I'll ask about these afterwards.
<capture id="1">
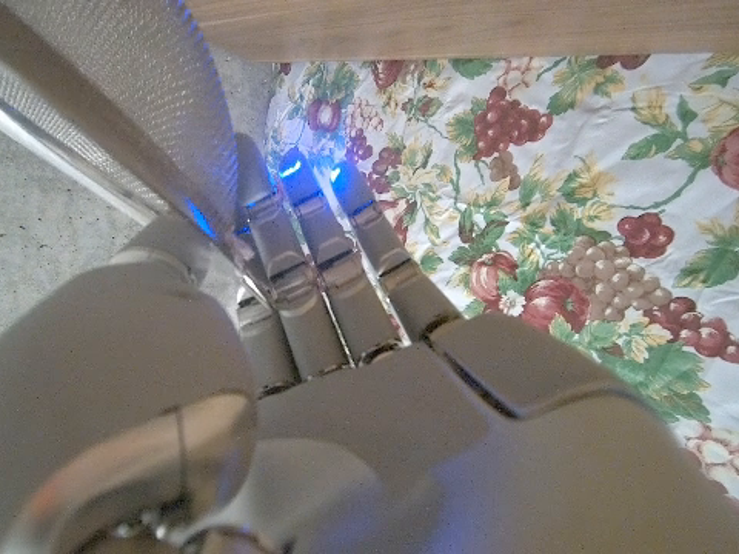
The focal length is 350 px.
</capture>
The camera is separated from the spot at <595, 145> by 425 millimeters.
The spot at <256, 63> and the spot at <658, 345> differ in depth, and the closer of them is the spot at <658, 345>.
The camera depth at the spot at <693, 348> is 383 millimeters.
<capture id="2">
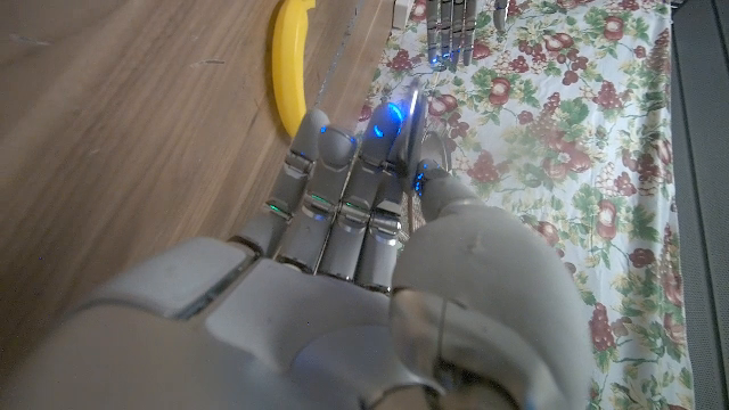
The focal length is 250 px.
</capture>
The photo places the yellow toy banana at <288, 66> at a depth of 281 millimeters.
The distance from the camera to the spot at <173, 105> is 191 millimeters.
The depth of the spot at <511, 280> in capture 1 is 479 millimeters.
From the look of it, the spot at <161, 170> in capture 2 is 194 millimeters from the camera.
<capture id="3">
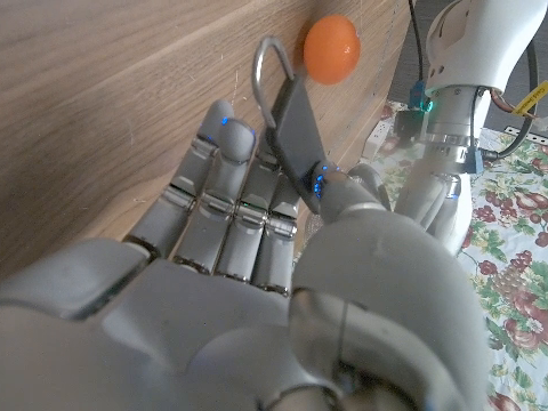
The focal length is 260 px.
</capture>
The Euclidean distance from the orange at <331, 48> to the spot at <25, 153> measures 306 millimeters.
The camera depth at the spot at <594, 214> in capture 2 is 630 millimeters.
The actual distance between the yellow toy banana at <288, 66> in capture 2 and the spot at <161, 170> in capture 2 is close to 163 millimeters.
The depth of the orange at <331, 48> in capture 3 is 312 millimeters.
